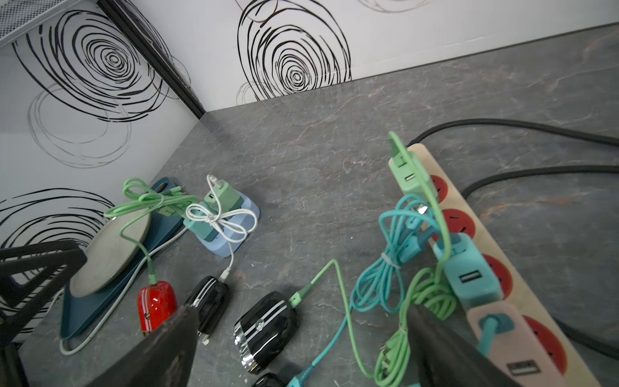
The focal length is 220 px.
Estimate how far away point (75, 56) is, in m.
0.55
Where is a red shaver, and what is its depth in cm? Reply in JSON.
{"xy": [155, 296], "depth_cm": 29.4}
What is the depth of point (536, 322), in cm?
14.8
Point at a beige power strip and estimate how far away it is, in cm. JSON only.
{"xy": [463, 221], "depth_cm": 20.3}
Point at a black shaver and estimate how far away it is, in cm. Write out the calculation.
Position in the image: (265, 328)
Edges: (245, 313), (282, 350)
Size in the image = √((282 − 245)² + (350 − 313)²) = 52 px
Physical size ≈ 5.4 cm
Depth = focal length × physical size / size in the image = 220 × 5.4 / 52 = 22.8 cm
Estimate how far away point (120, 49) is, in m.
0.62
